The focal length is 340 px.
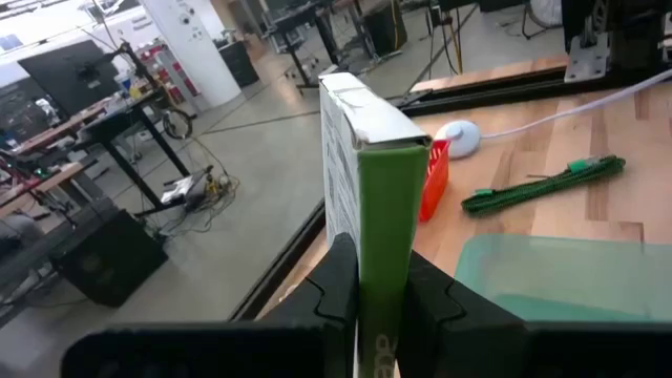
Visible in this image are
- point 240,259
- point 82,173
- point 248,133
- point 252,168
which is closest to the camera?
point 240,259

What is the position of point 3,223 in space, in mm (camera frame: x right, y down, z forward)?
(-2501, 231, 2513)

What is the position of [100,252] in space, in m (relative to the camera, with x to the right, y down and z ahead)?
(-1.509, 0.382, 2.128)

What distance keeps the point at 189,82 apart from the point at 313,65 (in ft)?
6.866

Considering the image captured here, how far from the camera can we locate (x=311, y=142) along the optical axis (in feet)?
10.223

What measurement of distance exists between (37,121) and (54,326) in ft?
6.591

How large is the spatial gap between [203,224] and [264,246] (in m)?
0.825

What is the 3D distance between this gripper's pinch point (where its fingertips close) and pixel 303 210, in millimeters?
2167

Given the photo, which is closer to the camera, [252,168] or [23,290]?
[23,290]

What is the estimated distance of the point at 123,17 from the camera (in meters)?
4.465

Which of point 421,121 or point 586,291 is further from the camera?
point 421,121

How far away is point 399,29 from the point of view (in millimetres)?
3922

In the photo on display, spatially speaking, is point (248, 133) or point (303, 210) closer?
point (303, 210)

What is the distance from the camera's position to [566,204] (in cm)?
35.7

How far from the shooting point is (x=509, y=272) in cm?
32.1

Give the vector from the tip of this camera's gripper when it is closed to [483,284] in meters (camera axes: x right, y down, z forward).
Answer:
(0.128, 0.069, 0.214)

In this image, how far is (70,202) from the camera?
2630 millimetres

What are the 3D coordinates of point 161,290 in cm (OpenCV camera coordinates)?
(-113.6, 62.7, 215.7)

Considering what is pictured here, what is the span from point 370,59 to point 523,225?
4.129 m

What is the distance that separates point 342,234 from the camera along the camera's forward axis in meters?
0.110

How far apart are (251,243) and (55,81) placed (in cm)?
184.7

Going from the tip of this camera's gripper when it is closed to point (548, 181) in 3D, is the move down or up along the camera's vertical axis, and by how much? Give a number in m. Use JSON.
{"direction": "up", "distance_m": 0.032}

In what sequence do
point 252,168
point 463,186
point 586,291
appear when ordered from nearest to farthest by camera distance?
point 586,291, point 463,186, point 252,168

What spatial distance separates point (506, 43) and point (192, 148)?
11.595ft

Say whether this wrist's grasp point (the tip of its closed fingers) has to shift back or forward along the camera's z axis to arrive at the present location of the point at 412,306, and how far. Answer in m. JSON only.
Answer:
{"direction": "back", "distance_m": 0.040}

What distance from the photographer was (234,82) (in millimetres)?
5335

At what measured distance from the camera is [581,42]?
56.9cm
